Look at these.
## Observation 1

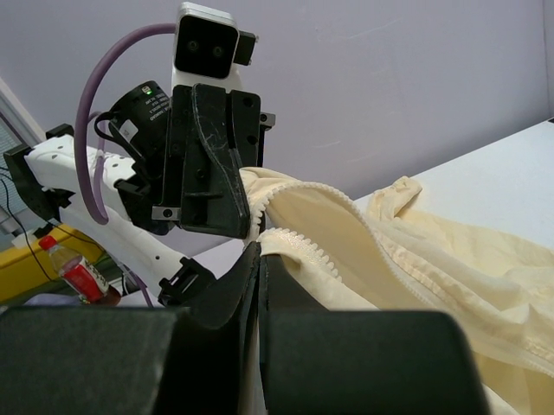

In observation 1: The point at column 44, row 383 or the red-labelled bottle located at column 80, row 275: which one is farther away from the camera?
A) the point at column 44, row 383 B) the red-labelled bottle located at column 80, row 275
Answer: B) the red-labelled bottle located at column 80, row 275
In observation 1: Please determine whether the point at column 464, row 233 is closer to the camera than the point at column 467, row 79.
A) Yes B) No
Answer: A) Yes
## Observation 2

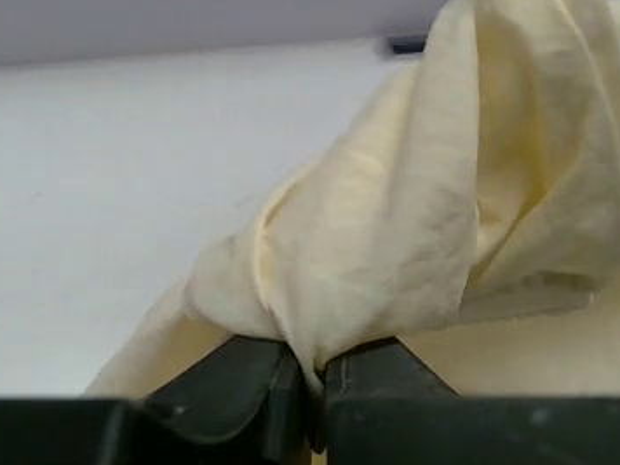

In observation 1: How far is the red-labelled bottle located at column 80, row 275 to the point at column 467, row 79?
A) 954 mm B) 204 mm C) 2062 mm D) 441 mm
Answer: A) 954 mm
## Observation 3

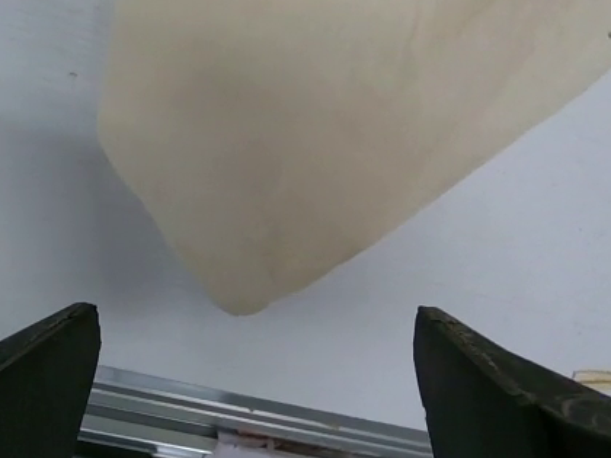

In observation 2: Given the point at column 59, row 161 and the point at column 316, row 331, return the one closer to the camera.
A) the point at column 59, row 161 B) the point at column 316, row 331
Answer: B) the point at column 316, row 331
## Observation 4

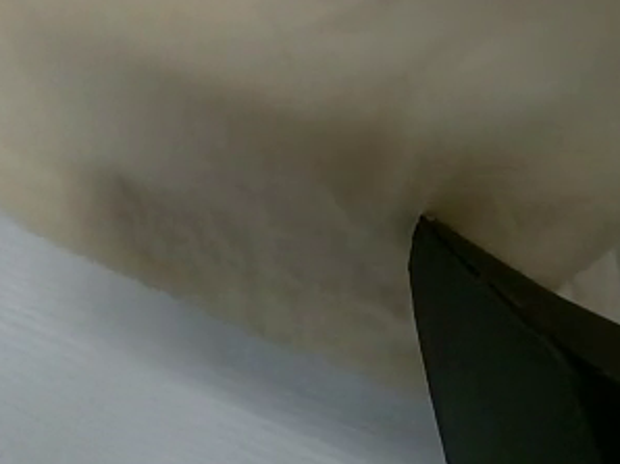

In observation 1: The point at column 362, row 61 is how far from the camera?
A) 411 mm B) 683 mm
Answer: B) 683 mm
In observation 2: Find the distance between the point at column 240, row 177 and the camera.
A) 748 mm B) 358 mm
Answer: A) 748 mm
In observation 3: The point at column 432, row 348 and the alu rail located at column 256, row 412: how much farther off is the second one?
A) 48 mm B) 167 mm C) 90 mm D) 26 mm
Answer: B) 167 mm
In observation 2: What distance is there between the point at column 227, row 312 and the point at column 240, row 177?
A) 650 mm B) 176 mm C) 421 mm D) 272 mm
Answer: A) 650 mm
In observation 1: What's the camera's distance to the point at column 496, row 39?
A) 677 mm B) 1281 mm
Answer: A) 677 mm
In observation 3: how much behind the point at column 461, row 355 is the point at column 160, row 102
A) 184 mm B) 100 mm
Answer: B) 100 mm
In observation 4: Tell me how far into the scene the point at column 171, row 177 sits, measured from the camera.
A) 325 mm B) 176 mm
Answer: B) 176 mm
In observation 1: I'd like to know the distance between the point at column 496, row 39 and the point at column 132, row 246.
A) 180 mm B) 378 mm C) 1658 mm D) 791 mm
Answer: D) 791 mm
